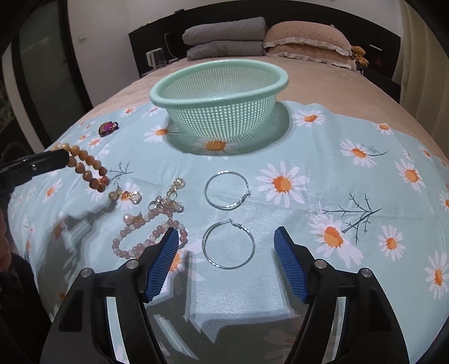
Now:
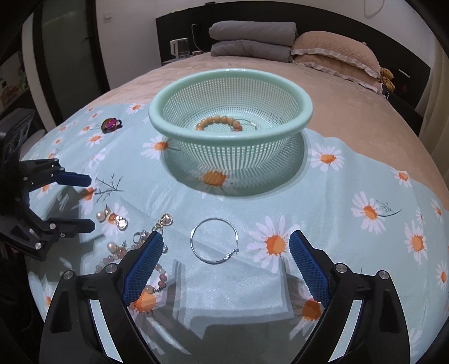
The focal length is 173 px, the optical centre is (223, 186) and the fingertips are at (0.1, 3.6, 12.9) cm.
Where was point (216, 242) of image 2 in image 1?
[228, 190]
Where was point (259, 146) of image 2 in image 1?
[249, 108]
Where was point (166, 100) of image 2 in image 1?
[161, 91]
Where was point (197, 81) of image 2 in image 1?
[186, 74]
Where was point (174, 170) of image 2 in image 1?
[178, 145]
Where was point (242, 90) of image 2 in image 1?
[226, 78]
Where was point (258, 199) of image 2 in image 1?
[257, 154]
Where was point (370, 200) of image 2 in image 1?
[356, 145]
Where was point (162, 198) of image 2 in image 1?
[171, 169]
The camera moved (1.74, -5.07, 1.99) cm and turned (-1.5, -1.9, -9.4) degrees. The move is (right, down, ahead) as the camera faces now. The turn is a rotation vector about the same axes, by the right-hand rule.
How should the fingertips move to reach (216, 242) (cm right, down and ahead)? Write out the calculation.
Same point in image 1: (228, 190)
Lens distortion: small
With the camera's turn undone = (228, 190) rotated by (1.5, 1.9, 9.4) degrees = (233, 187)
Shift in y = 187 - 242 = -55 px
Pixels from centre = 187 - 186 = 1 px
Depth = (focal length * move down - pixels from centre * move ahead) / shift = (173 * (-5.07) - 1 * 1.99) / (-55) = (-877.11 - 1.99) / (-55) = -879.1 / (-55) = 16.0 cm
Right of the camera = (x - centre x) * depth / focal length = (216 - 223) * 16.0 / 173 = -0.6 cm
Down from the camera = (y - centre y) * depth / focal length = (242 - 186) * 16.0 / 173 = 5.2 cm
From the fingertips = (right, down, depth) - fingertips = (-0.6, 5.2, 16.0) - (0.1, 3.6, 12.9) = (-0.7, 1.6, 3.1) cm
Between the fingers? no
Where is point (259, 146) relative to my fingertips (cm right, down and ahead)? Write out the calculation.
Same point in image 1: (249, 108)
Lens distortion: too large to triangulate
Depth ~ 16.3 cm
Right of the camera ~ 3.5 cm
Down from the camera ~ -3.9 cm
From the fingertips = (right, down, depth) - fingertips = (3.5, -3.9, 16.3) - (0.1, 3.6, 12.9) = (3.4, -7.5, 3.4) cm
Between the fingers? no
